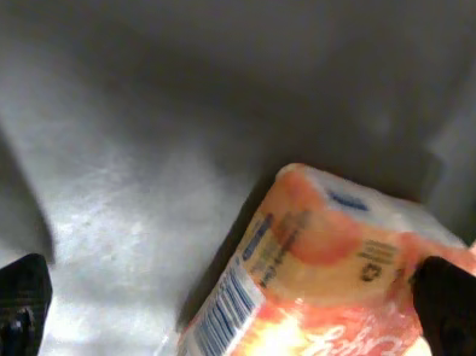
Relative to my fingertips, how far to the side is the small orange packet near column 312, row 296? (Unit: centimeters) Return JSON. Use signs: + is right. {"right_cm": 1.8}
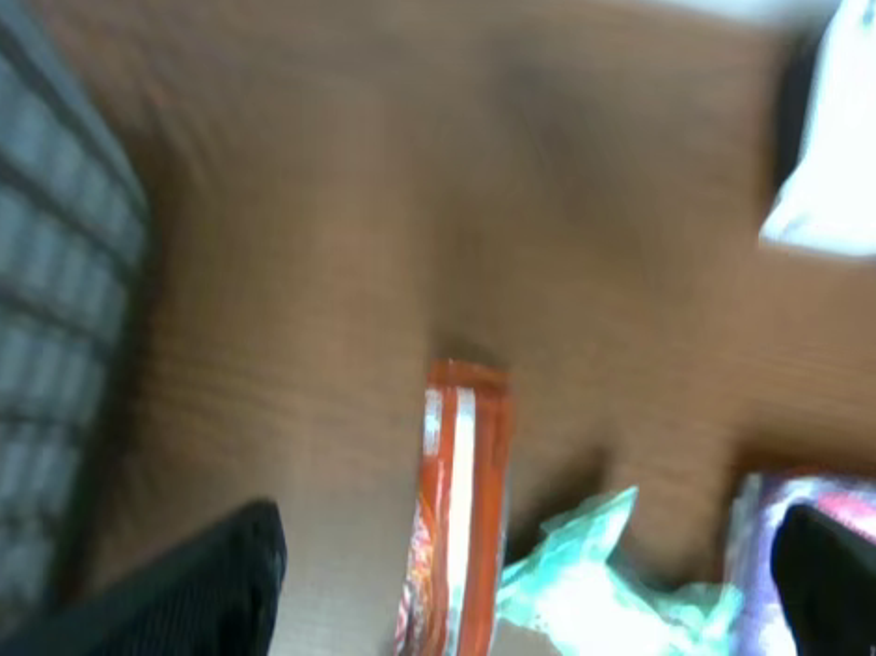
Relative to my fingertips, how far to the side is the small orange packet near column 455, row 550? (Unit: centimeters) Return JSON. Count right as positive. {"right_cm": -3.2}
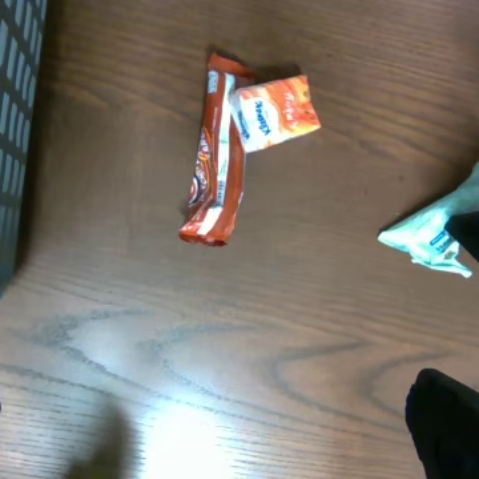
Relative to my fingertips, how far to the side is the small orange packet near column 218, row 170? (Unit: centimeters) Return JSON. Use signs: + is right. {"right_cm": 1.6}
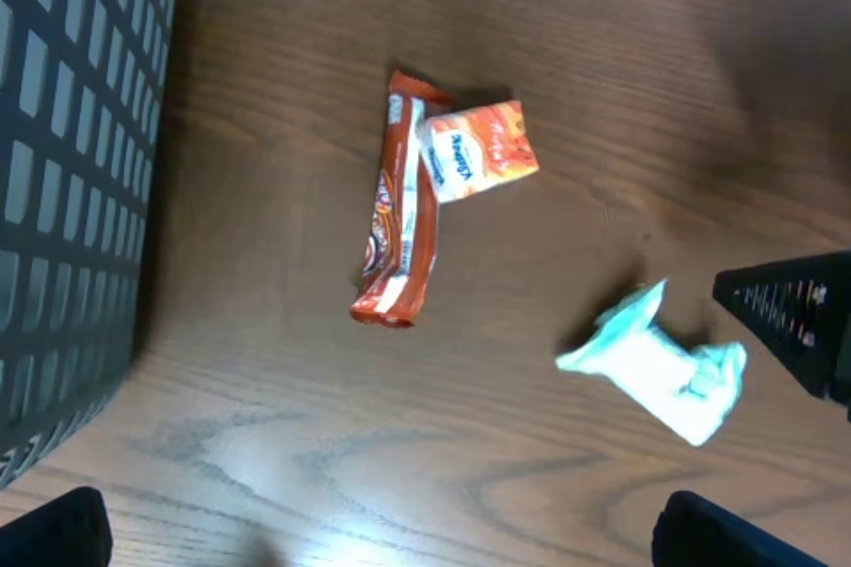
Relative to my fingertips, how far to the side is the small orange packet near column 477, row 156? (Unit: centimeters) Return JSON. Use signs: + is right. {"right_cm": 6.3}
